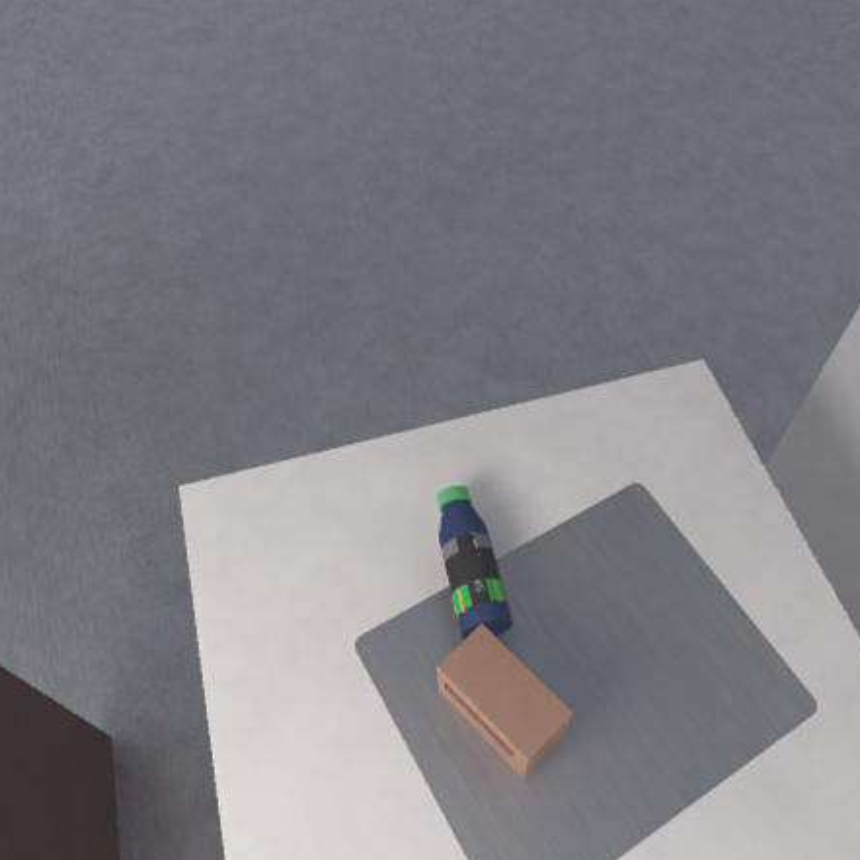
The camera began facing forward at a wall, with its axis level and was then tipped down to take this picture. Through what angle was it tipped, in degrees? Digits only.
57

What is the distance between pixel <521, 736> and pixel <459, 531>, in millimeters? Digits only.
180

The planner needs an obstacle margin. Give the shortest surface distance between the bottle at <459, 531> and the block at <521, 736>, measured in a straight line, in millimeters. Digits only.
8

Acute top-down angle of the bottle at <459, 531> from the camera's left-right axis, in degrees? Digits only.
78

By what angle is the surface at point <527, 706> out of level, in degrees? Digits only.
0

